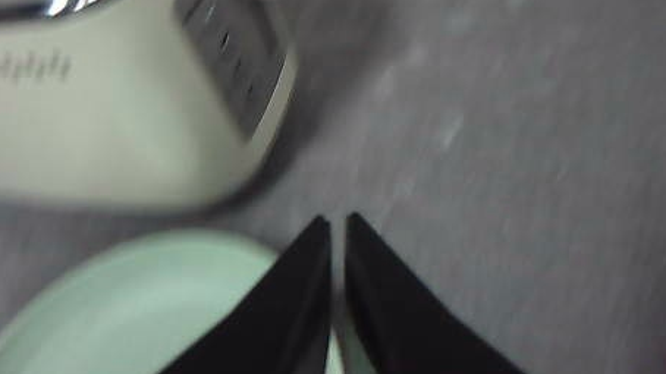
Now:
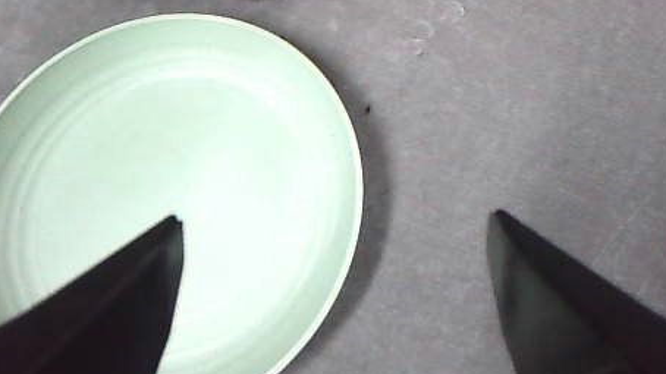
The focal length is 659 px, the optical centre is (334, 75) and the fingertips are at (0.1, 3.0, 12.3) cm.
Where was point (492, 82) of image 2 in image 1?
[454, 244]
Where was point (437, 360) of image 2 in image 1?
out of view
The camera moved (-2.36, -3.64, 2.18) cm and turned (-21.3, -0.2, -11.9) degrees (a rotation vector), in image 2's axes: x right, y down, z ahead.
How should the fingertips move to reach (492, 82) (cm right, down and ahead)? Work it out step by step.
In image 1: (454, 244)
Lens distortion: small
Without the rotation = (454, 244) rotated by (21.3, 0.2, 11.9) degrees = (441, 18)
Shift in y = 18 - 82 = -64 px
Pixels from centre = 18 - 75 = -57 px
Depth = (focal length · move down - pixels from centre · move ahead) / shift = (659 · (-3.64) - (-57) · 2.18) / (-64) = (-2398.76 - (-124.26)) / (-64) = -2274.5 / (-64) = 35.5 cm
Right of the camera = (x - centre x) · depth / focal length = (492 - 334) · 35.5 / 659 = 8.5 cm
Down from the camera = (y - centre y) · depth / focal length = (82 - 75) · 35.5 / 659 = 0.4 cm
Offset = (right, down, depth) - fingertips = (8.5, 0.4, 35.5) - (0.1, 3.0, 12.3) = (8.4, -2.6, 23.2) cm
Between the fingers? no
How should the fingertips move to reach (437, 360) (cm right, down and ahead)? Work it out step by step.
In image 1: out of view, so can't triangulate
Depth by eye ≈ 29.5 cm
Right of the camera = (x - centre x) · depth / focal length = (437 - 334) · 29.5 / 659 = 4.6 cm
Down from the camera = (y - centre y) · depth / focal length = (360 - 75) · 29.5 / 659 = 12.8 cm
Offset = (right, down, depth) - fingertips = (4.6, 12.8, 29.5) - (0.1, 3.0, 12.3) = (4.5, 9.8, 17.2) cm
Between the fingers? no
